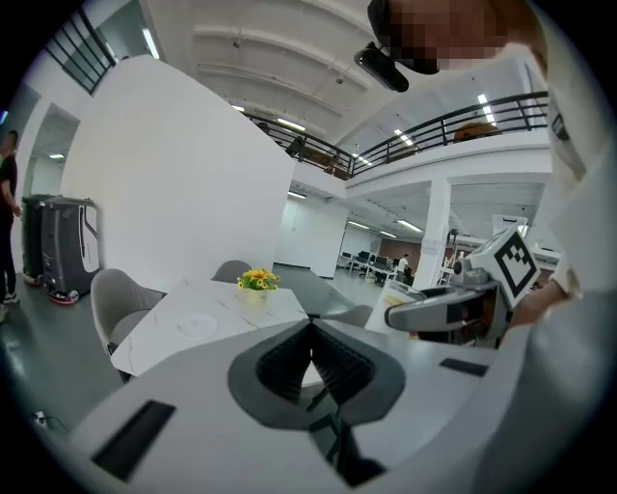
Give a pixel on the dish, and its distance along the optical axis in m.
(198, 325), 0.42 meters

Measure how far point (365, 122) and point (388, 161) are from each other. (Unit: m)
Approx. 2.19 meters.

